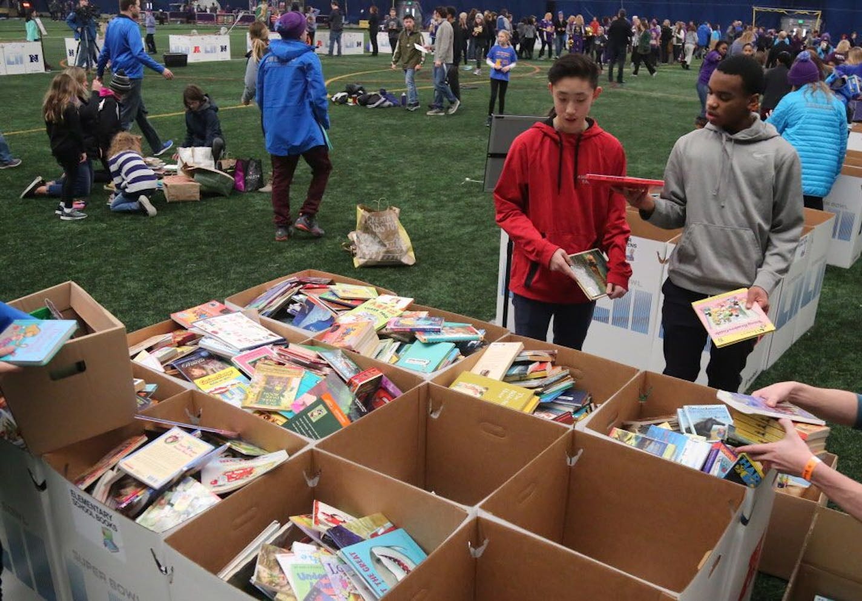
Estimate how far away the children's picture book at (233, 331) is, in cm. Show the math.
Edges: (192, 325), (284, 339)
True size ~ 40.0 cm
Size in pixels = sqrt((284 - 192)**2 + (339 - 325)**2) = 93 px
Focal length ~ 770 px
Depth = focal length * true size / size in pixels = 770 * 40.0 / 93 = 331.2 cm
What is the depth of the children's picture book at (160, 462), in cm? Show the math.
Edges: (118, 466), (214, 447)
True size ~ 29.9 cm
Size in pixels = sqrt((214 - 118)**2 + (466 - 447)**2) = 98 px
Depth = focal length * true size / size in pixels = 770 * 29.9 / 98 = 234.9 cm
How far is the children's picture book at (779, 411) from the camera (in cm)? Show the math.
Edges: (718, 400), (814, 416)
True size ~ 27.8 cm
Size in pixels = sqrt((814 - 718)**2 + (416 - 400)**2) = 97 px
Depth = focal length * true size / size in pixels = 770 * 27.8 / 97 = 220.7 cm
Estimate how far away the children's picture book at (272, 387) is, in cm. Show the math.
Edges: (242, 407), (303, 369)
True size ~ 26.3 cm
Size in pixels = sqrt((303 - 242)**2 + (407 - 369)**2) = 72 px
Depth = focal length * true size / size in pixels = 770 * 26.3 / 72 = 281.3 cm
